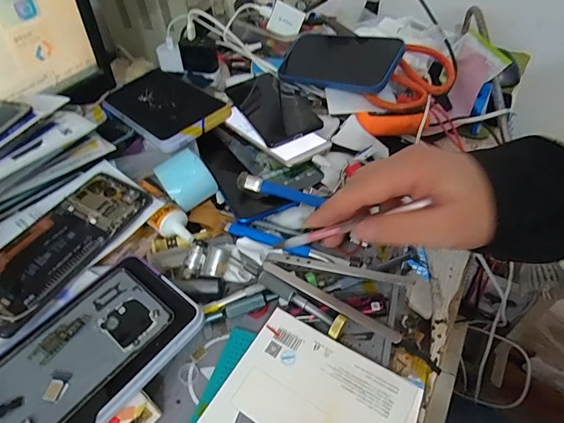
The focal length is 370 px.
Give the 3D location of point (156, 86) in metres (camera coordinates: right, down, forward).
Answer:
(-0.177, -0.175, 0.524)

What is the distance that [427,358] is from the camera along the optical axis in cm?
29.2

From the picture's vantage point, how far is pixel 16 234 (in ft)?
1.11

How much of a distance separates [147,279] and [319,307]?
144 mm

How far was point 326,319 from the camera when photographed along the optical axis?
0.982ft

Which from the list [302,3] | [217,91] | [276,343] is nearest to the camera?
[276,343]

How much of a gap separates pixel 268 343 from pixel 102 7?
0.65 metres

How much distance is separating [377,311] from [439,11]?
0.91 meters

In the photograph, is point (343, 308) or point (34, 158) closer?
point (343, 308)

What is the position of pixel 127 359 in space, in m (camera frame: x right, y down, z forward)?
(-0.110, 0.106, 0.267)

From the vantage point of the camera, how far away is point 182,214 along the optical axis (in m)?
0.37

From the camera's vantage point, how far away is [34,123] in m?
0.36

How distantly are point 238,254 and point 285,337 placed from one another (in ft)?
0.29

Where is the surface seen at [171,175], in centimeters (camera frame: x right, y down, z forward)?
(-11.0, -3.6, 37.1)

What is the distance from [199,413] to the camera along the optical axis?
26.5 centimetres

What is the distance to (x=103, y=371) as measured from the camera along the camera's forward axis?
26.2cm

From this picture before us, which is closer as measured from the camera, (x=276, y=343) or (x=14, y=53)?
(x=276, y=343)

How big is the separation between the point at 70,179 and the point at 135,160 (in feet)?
0.23

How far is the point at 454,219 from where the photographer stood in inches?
9.28

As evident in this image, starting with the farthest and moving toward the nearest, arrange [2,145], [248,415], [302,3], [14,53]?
[302,3], [14,53], [2,145], [248,415]

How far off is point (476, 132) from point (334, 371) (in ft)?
1.23

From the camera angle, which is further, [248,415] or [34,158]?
[34,158]

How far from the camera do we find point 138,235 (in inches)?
14.66
